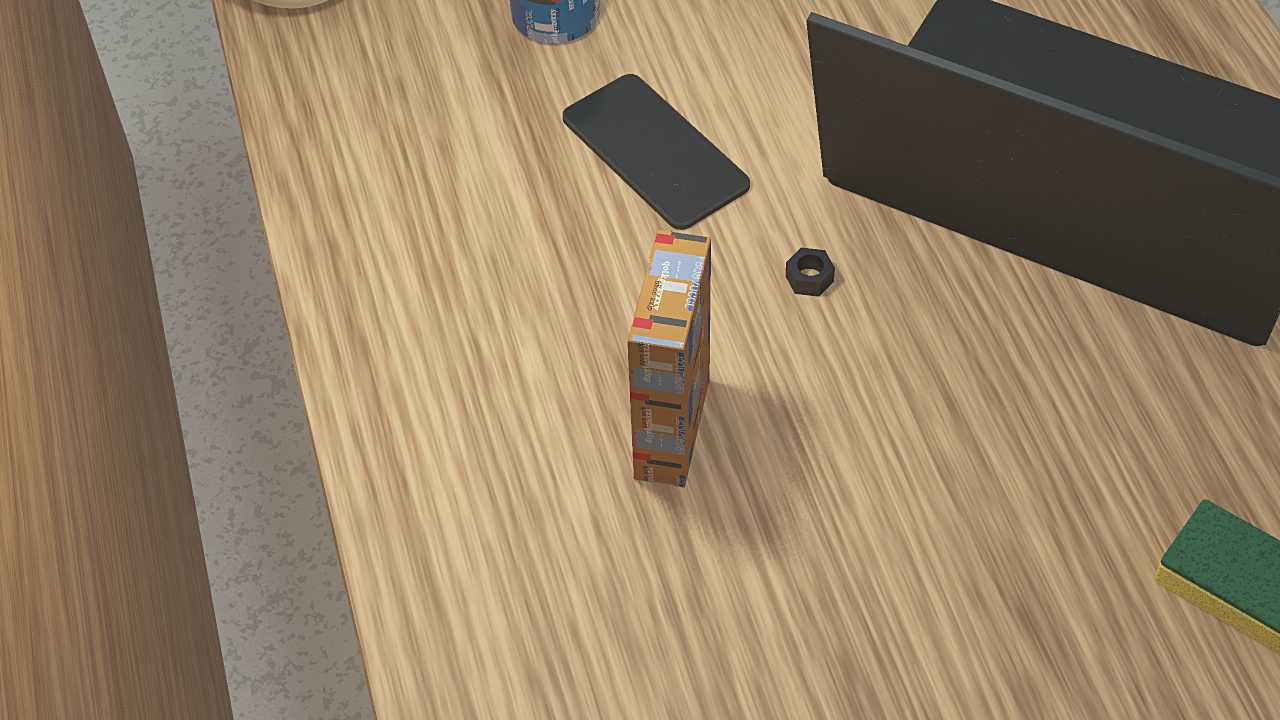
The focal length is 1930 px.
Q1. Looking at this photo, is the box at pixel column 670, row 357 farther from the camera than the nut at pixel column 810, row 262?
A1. no

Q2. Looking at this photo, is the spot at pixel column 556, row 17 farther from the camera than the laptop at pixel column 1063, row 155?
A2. yes

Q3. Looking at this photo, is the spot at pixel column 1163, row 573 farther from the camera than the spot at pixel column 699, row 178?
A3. no

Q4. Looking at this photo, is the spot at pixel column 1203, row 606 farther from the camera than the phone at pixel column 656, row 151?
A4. no

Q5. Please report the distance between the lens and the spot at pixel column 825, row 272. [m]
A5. The z-distance from the camera to the spot at pixel column 825, row 272 is 1.45 m.

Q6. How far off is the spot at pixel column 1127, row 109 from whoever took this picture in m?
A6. The distance between the lens and the spot at pixel column 1127, row 109 is 1.55 m.

